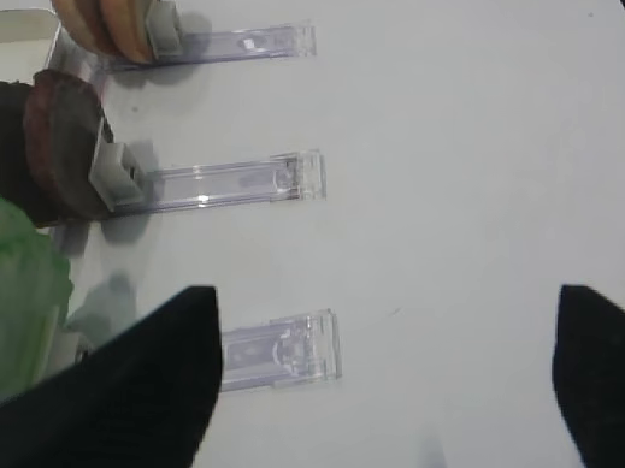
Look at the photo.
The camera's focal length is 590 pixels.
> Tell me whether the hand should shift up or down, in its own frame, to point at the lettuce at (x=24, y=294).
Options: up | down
down
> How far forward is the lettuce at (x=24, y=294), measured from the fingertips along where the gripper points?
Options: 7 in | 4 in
4 in
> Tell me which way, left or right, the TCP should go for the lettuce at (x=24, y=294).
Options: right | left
left
